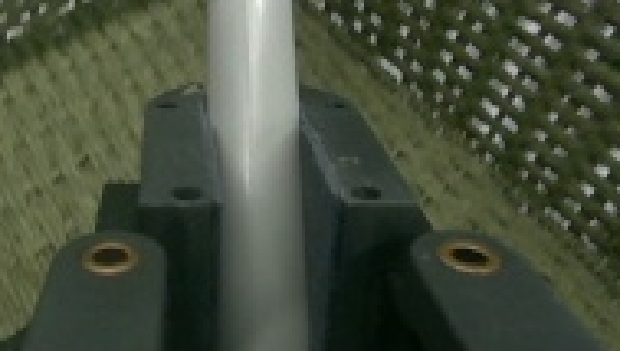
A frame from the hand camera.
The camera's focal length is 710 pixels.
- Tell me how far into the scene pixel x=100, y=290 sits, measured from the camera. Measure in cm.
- 6.4 cm
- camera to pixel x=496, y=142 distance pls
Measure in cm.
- 30.7 cm
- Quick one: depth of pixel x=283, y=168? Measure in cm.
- 9.6 cm
